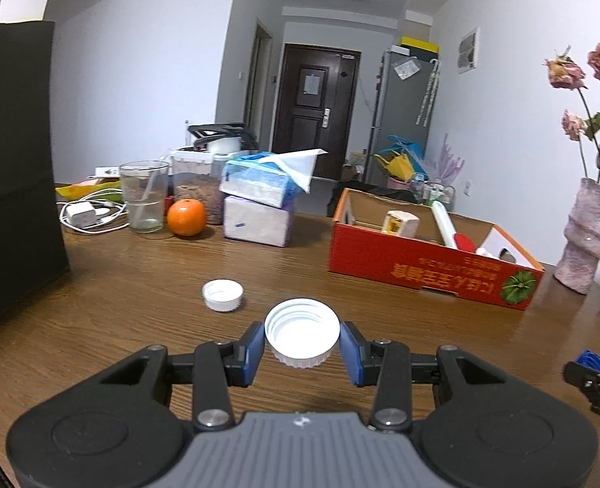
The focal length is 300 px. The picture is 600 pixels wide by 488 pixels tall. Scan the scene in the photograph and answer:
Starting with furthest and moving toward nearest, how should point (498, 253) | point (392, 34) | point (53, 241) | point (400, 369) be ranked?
point (392, 34)
point (498, 253)
point (53, 241)
point (400, 369)

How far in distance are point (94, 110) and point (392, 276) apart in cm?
349.2

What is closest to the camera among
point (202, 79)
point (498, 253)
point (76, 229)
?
point (76, 229)

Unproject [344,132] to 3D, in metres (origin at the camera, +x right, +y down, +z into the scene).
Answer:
(0.681, -1.717, 4.459)

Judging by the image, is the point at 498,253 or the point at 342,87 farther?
the point at 342,87

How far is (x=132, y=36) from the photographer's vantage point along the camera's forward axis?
217.6 cm

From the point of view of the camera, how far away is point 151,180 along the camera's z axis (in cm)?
42.9

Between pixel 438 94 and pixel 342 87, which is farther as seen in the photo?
pixel 342 87

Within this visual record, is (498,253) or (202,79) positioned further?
(202,79)

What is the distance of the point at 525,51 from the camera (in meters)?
0.978

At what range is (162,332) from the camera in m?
0.259

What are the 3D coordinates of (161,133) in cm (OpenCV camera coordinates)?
(-131.5, -105.9, 255.2)

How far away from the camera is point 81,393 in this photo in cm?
5.6

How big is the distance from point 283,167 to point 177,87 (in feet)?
8.416

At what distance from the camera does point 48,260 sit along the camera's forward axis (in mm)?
280

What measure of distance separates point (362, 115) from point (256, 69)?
5.760 feet

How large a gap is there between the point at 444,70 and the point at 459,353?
120.51 inches

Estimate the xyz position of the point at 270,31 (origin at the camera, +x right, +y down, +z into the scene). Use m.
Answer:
(-0.407, -2.843, 3.342)

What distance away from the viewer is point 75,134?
2.631m

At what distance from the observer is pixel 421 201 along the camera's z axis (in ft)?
6.472

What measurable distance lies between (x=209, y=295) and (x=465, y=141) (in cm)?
209.9

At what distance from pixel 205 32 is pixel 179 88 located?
581 millimetres

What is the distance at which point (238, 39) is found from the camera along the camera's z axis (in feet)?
8.080
